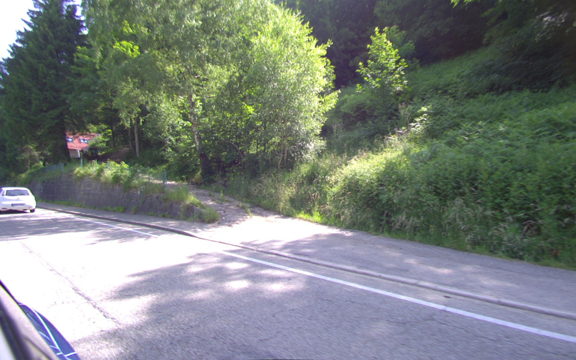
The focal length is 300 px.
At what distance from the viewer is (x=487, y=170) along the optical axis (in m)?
7.30

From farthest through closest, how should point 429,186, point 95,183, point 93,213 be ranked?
1. point 95,183
2. point 93,213
3. point 429,186

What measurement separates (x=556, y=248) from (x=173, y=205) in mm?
12047

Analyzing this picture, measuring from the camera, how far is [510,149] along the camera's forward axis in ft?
24.6

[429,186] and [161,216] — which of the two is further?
[161,216]

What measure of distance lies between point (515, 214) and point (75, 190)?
25.8 m

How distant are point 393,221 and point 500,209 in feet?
8.70

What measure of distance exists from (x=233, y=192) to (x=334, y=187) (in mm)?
5641

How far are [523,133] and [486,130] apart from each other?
1.27 meters

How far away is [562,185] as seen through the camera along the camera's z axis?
599 centimetres

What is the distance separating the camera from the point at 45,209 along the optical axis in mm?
20191

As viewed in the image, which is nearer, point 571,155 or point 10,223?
point 571,155

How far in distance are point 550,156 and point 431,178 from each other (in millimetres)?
2484

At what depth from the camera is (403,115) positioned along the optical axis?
17.4m

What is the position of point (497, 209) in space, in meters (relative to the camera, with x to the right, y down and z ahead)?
(4.72, 0.65, 6.59)

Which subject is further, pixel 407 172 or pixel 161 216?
pixel 161 216

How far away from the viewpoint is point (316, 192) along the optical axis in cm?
1217

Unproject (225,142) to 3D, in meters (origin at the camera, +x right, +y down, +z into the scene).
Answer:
(-3.49, -2.14, 18.02)

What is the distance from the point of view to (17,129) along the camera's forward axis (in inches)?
1313

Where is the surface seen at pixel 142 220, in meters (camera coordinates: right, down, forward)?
(-5.64, 1.60, 11.91)

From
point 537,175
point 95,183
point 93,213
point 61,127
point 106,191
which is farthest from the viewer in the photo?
point 61,127

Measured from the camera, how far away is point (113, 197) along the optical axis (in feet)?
55.5

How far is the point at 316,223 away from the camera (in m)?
9.93
